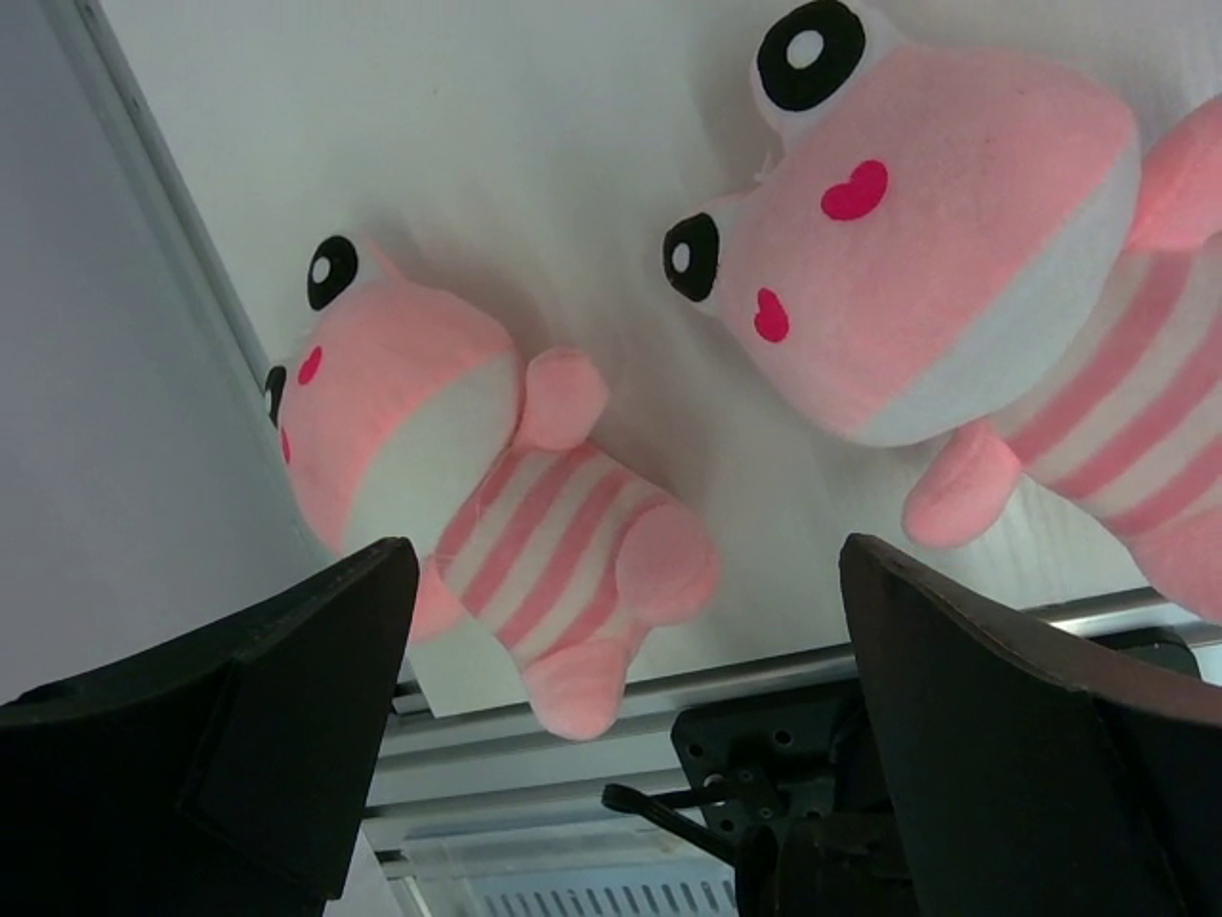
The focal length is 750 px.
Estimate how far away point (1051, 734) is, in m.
0.074
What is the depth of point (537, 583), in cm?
26.0
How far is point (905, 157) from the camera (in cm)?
17.2
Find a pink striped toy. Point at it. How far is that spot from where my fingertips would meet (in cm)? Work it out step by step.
Where the fingertips would meet: pixel (625, 556), depth ~ 14.9 cm
Pink striped toy: pixel (961, 258), depth ~ 17.1 cm
Forward = object depth - fingertip depth = 17.1 - 14.9 = 2.2 cm
Right of the fingertips ~ 7.8 cm
Down from the fingertips ~ -6.5 cm
Distance = sqrt(forward**2 + right**2 + down**2) = sqrt(2.2**2 + 7.8**2 + (-6.5)**2) = 10.4 cm
